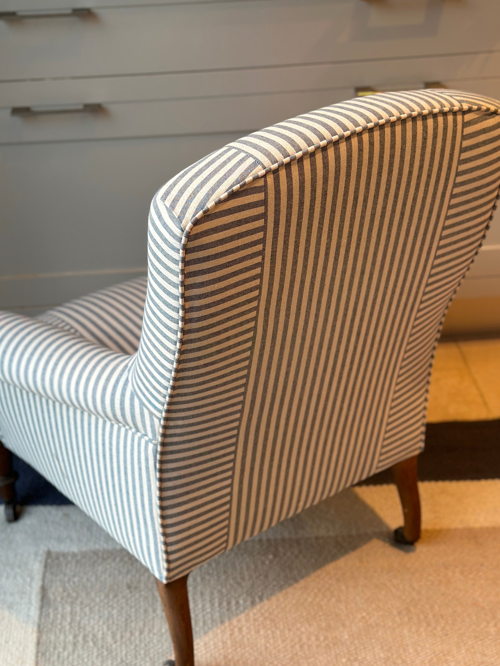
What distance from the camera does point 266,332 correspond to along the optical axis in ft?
2.49

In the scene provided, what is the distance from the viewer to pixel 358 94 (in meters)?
1.54

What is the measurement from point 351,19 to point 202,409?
3.38 feet

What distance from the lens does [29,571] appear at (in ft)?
4.20

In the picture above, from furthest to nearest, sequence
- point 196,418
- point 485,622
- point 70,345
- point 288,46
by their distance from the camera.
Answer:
point 288,46
point 485,622
point 70,345
point 196,418

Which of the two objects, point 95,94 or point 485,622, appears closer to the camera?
point 485,622

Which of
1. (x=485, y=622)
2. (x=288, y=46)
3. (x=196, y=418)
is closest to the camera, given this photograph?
(x=196, y=418)

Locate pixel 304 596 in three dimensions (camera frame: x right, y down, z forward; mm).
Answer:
(97, 467, 1232)

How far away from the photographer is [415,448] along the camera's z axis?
1.24 m

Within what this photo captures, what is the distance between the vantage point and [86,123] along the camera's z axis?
1.54 meters

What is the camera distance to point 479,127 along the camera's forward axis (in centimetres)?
75

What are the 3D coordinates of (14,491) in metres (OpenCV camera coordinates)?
(-0.47, 0.31, 1.37)

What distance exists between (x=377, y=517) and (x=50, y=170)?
105 centimetres

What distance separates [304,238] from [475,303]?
138cm

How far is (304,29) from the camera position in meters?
1.46

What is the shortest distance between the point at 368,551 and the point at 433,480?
26cm

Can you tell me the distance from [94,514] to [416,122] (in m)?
0.74

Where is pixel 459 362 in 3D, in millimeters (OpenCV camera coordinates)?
(564, 78, 1885)

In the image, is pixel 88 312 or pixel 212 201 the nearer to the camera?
pixel 212 201

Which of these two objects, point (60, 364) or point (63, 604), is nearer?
point (60, 364)

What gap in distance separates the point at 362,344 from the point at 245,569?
584mm

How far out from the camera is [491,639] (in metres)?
1.15

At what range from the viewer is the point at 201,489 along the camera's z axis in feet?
3.01
